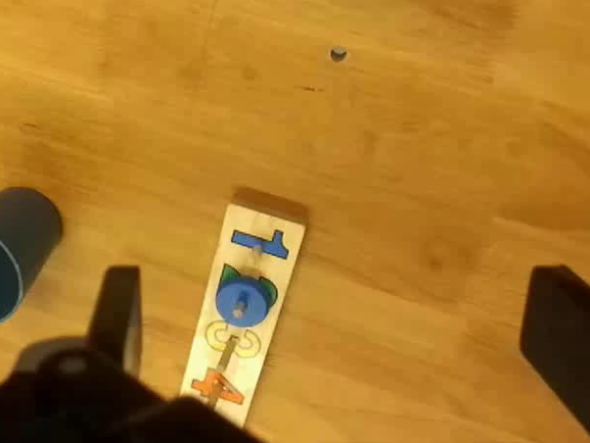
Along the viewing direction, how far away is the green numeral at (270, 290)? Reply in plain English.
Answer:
The green numeral at (270, 290) sits about 49 centimeters away.
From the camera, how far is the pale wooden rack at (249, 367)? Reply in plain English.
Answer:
The depth is 52 centimeters.
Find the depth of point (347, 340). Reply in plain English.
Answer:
Maybe 51 centimeters.
